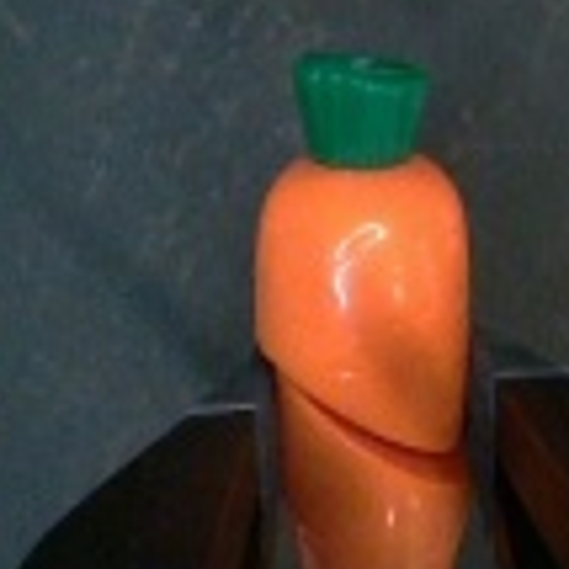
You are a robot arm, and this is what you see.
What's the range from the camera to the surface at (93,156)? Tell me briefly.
Somewhere near 0.207 meters.

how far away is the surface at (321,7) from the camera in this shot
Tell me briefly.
Looks like 0.200 meters.

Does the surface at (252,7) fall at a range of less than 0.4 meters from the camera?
Yes.

